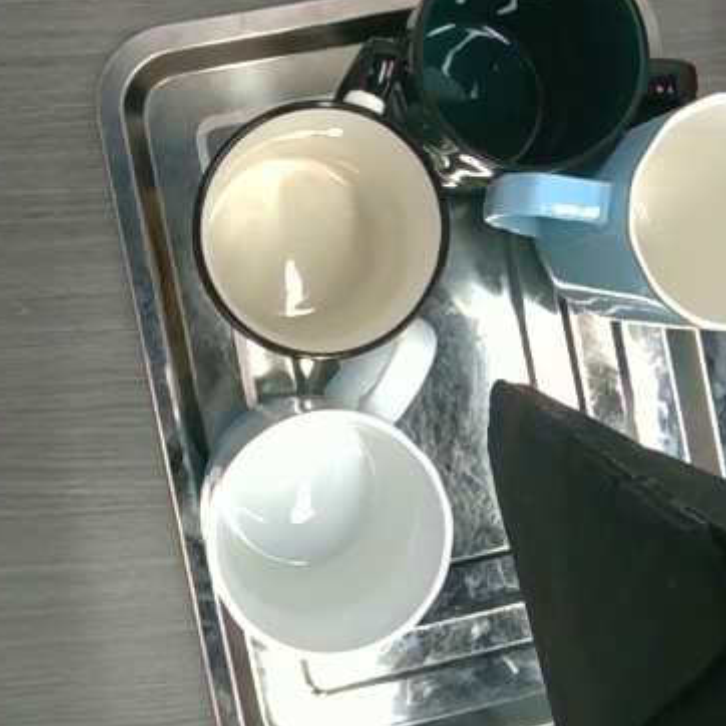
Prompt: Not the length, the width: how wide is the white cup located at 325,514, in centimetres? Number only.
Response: 8.5

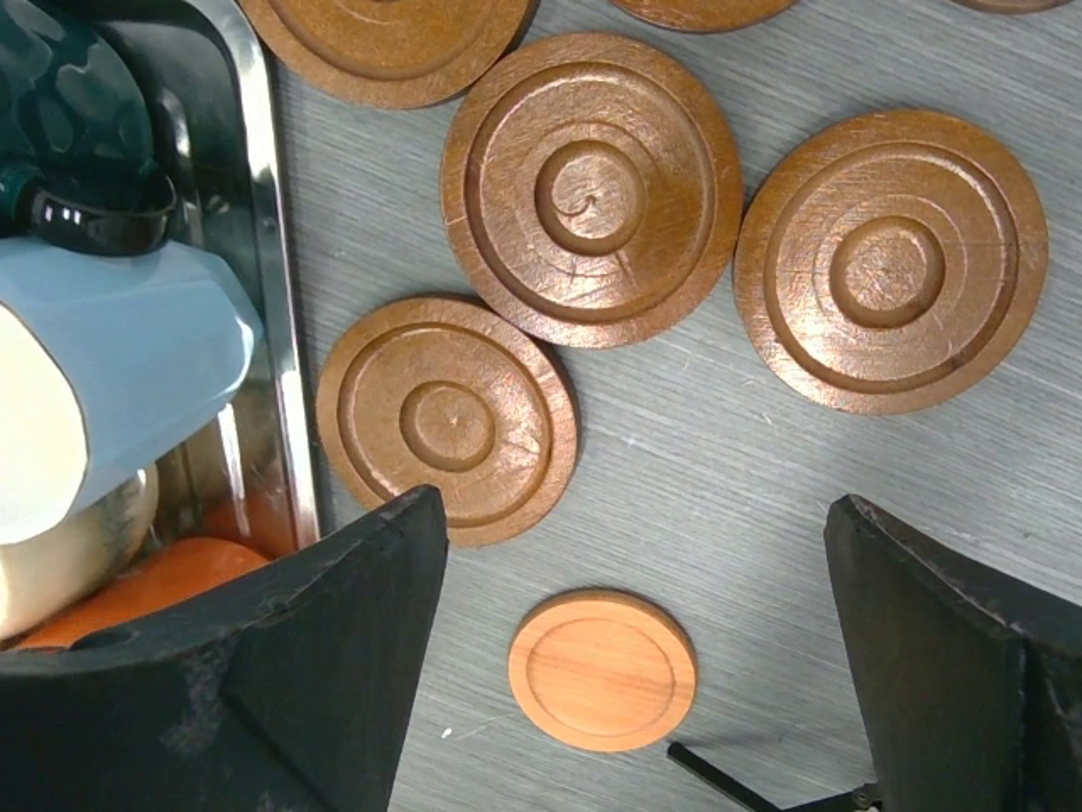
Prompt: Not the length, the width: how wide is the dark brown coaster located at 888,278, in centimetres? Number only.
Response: 10.9

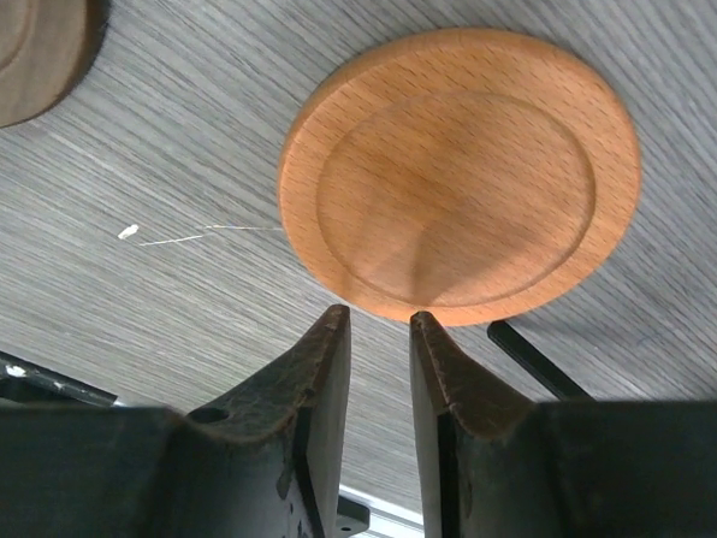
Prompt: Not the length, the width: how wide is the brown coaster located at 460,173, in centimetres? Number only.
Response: 8.5

